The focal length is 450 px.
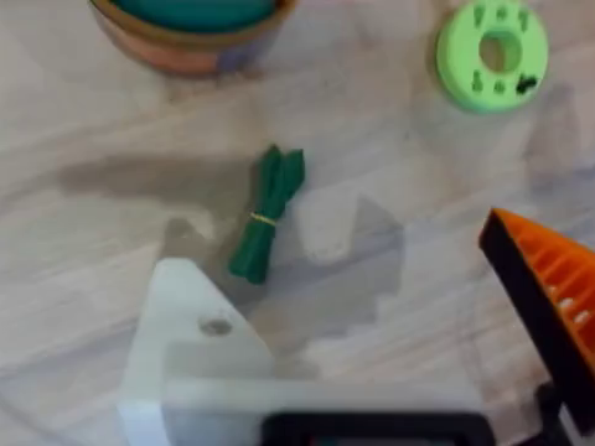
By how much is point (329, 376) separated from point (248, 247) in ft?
0.394

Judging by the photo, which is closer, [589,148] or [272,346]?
[272,346]

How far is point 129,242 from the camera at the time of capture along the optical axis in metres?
0.312

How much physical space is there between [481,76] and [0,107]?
35.8 cm

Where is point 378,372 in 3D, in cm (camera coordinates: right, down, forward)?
(6.3, 11.7, 35.6)

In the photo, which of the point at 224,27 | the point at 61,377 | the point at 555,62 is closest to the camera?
the point at 224,27

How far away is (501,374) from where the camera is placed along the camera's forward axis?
1.264 ft

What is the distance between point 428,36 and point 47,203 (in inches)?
12.79

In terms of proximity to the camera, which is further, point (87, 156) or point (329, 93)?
point (329, 93)

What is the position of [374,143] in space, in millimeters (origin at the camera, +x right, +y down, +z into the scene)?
(61, -64, 366)

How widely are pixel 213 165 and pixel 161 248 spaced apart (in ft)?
0.235

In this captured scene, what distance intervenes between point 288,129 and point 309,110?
2.3 centimetres

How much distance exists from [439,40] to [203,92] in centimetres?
19.9

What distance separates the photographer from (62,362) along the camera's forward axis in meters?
0.296

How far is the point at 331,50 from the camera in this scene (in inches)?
14.25

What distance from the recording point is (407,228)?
14.49 inches

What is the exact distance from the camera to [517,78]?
1.245 ft

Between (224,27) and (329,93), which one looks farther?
(329,93)

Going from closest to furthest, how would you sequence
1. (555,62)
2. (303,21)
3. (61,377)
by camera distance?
(61,377) < (303,21) < (555,62)

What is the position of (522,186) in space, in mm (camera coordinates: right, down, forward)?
(192, -31, 399)

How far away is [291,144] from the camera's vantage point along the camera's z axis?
34.8cm

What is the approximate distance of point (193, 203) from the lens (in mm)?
325

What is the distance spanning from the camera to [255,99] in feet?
1.126
